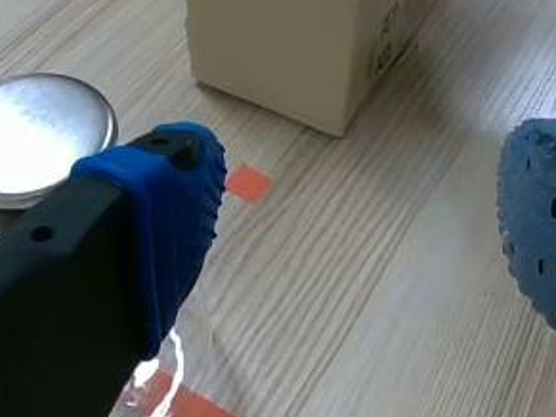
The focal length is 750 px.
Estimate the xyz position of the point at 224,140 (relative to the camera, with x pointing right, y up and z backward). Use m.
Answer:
(-0.029, 0.037, -0.408)

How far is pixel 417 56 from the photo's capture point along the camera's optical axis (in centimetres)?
44.6

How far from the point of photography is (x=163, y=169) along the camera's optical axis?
0.111 metres

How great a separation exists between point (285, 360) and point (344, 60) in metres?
0.143

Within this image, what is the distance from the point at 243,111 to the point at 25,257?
33.5cm

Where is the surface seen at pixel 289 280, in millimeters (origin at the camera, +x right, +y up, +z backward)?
(6, -33, -360)

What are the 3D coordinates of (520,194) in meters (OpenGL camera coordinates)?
(0.043, 0.003, -0.131)

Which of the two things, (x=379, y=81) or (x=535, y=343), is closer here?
(x=535, y=343)

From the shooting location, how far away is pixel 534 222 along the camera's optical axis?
0.417 ft

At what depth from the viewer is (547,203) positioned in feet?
0.399

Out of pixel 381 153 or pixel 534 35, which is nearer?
pixel 381 153

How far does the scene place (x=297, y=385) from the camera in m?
0.330

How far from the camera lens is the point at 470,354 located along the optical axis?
1.106 ft

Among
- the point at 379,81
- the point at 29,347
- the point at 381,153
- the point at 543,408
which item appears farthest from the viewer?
the point at 379,81

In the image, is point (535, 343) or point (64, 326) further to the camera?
point (535, 343)

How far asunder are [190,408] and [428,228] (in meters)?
0.142

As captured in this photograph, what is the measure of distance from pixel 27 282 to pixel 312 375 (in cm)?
25.7

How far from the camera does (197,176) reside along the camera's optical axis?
0.122 meters

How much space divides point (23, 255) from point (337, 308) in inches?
10.59

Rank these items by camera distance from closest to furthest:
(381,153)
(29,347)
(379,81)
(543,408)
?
(29,347) → (543,408) → (381,153) → (379,81)

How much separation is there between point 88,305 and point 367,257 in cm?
27.4

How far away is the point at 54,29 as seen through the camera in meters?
0.459

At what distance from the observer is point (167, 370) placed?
33.3cm
